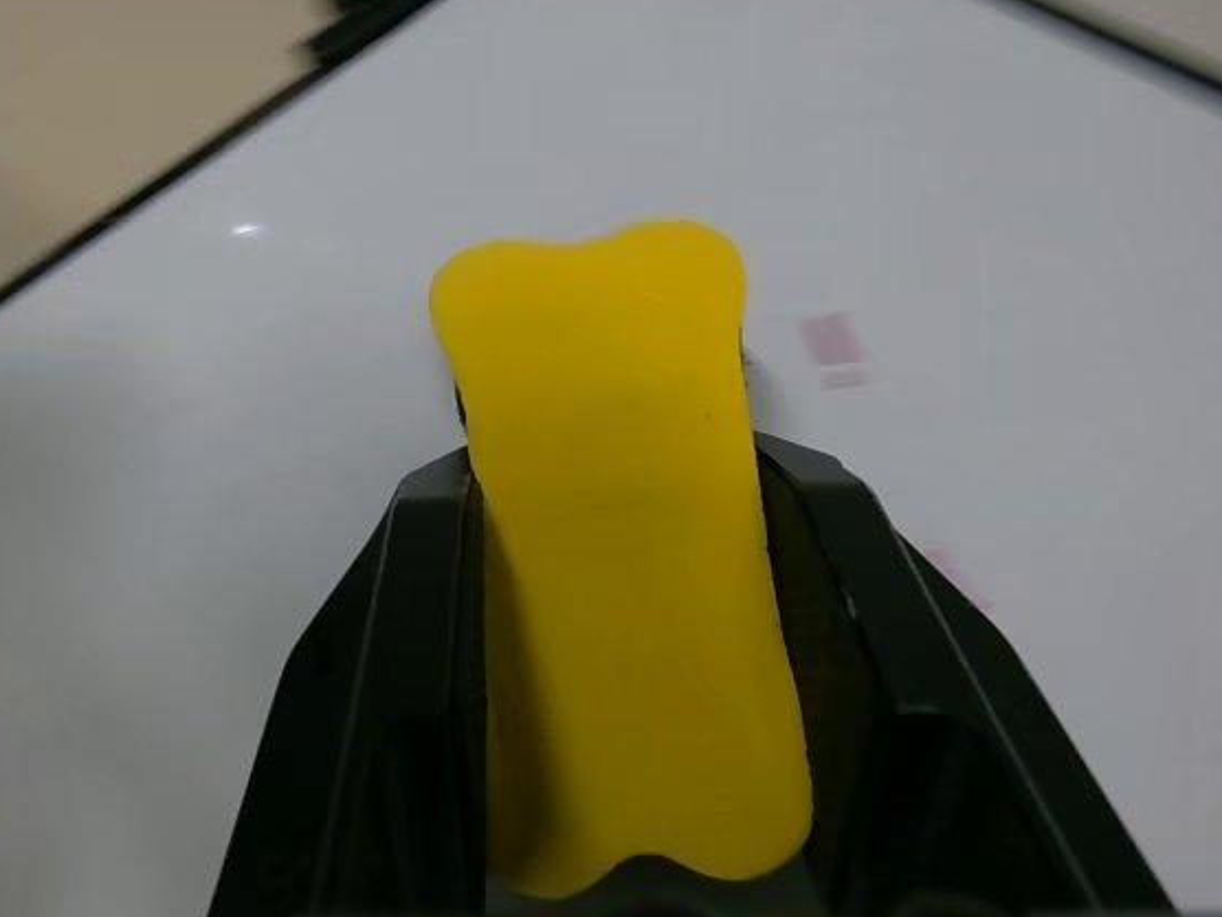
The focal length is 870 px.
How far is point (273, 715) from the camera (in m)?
0.063
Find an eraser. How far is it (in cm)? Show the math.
Location: (625, 561)
Edges: (587, 243), (655, 853)
Size in pixels = sqrt((655 - 587)^2 + (853 - 243)^2) = 614 px
Physical size ≈ 6.2 cm
Depth = focal length * physical size / size in pixels = 870 * 6.2 / 614 = 8.8 cm
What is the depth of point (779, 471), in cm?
8.9
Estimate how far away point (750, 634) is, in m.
0.081
